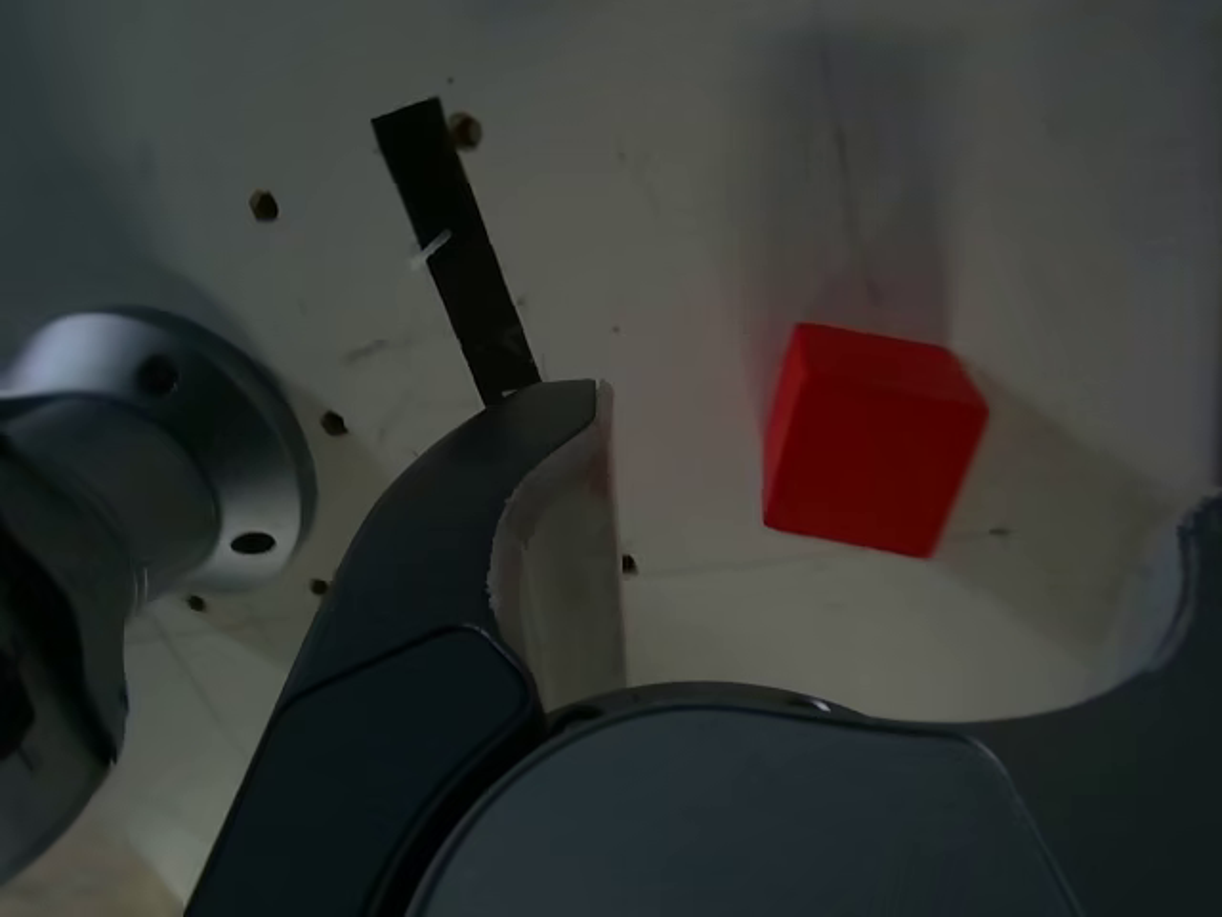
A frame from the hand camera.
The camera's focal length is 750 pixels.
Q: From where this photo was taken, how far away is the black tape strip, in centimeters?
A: 19.3cm
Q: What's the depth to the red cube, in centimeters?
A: 16.0cm
